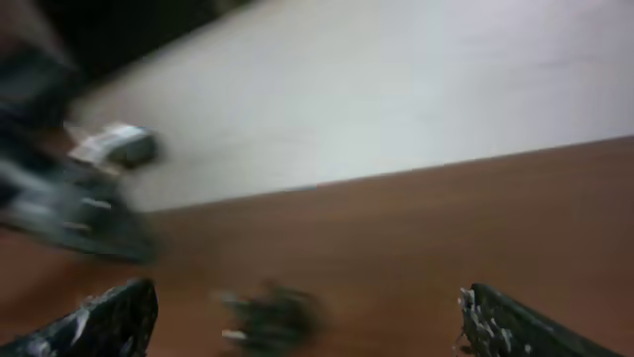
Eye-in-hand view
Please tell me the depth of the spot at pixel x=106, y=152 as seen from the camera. About 301 millimeters from the camera.
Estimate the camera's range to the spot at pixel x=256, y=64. 642 millimeters.
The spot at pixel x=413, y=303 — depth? Approximately 332 millimeters.
